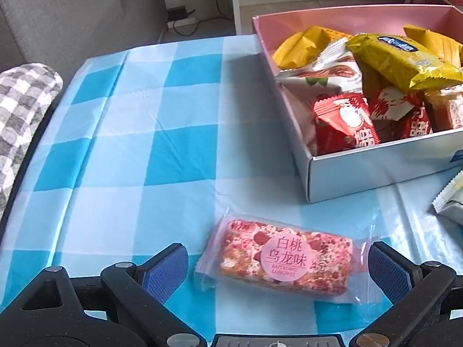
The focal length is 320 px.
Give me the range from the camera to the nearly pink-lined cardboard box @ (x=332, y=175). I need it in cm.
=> 19.8
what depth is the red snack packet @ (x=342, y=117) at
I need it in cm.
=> 18.5
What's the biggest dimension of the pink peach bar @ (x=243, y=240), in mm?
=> 72
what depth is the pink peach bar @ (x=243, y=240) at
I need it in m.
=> 0.176
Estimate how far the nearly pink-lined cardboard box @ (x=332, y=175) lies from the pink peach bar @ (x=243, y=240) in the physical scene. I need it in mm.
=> 67
